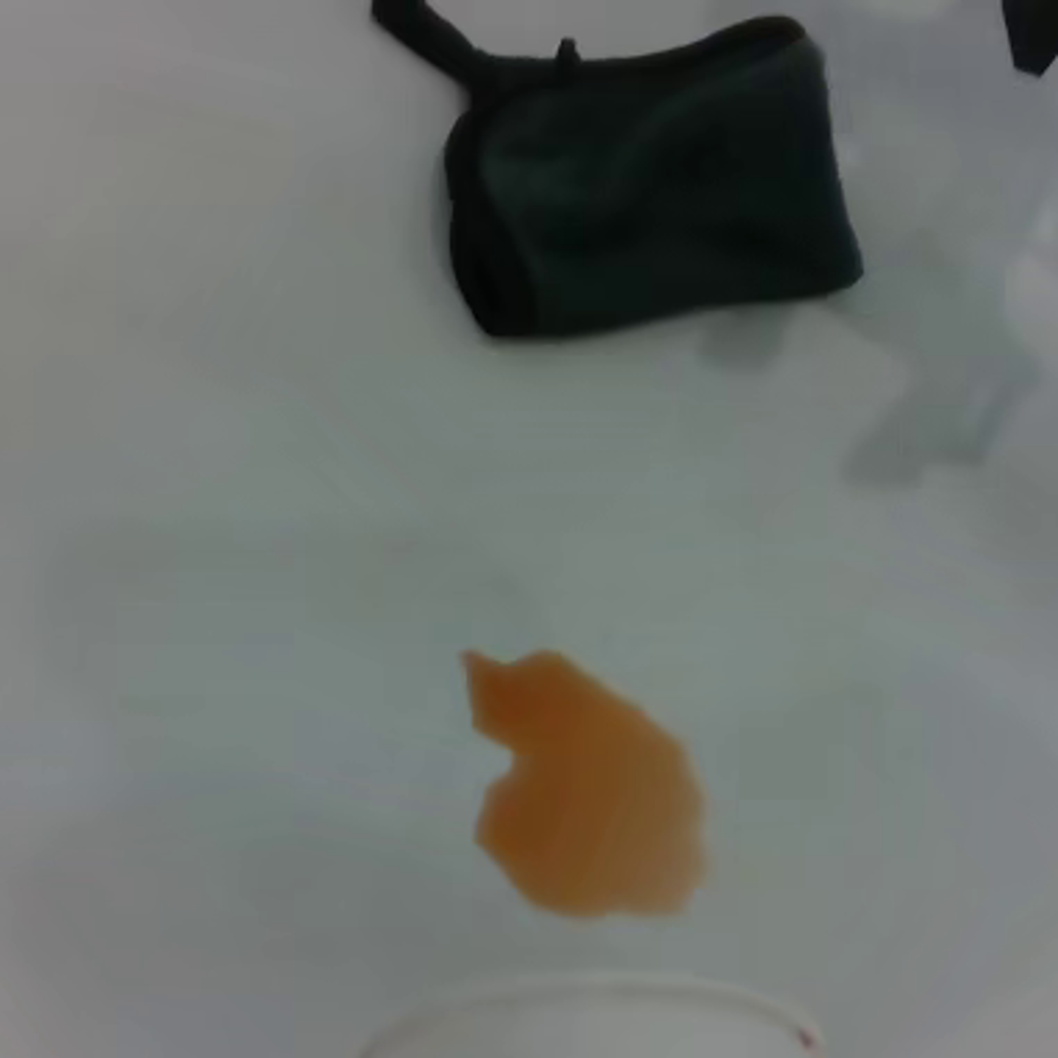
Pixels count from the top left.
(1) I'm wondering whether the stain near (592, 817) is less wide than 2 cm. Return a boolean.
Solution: false
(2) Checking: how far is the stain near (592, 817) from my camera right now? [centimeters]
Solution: 35
